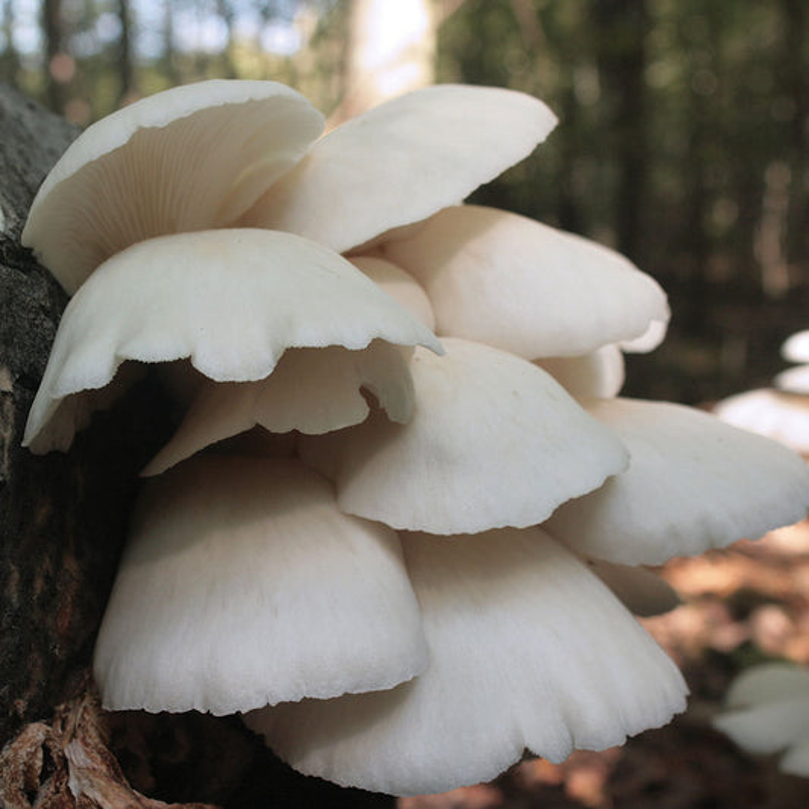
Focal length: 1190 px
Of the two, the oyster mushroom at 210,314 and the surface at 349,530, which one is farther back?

surface at 349,530

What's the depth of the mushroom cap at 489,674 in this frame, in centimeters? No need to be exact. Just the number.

29

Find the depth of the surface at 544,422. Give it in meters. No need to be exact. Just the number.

0.29

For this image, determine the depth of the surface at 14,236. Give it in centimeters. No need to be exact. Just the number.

28

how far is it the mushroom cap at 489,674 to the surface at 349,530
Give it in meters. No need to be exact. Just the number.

0.05

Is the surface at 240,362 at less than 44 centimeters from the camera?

yes

